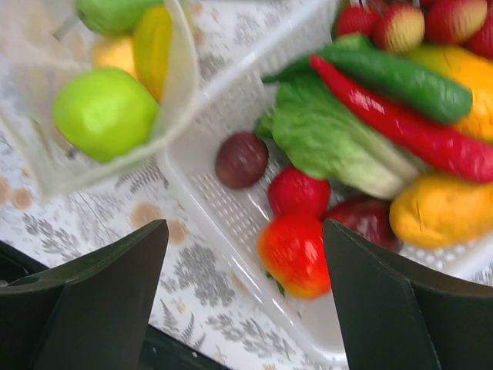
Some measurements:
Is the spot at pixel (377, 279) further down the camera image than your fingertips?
Yes.

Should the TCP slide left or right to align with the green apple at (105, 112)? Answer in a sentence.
Pretty sure it's left.

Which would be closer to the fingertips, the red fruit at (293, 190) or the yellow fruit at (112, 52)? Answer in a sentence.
The red fruit is nearer.

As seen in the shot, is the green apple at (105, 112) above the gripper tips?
Yes.

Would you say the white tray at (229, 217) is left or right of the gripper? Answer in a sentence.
Pretty sure it's left.

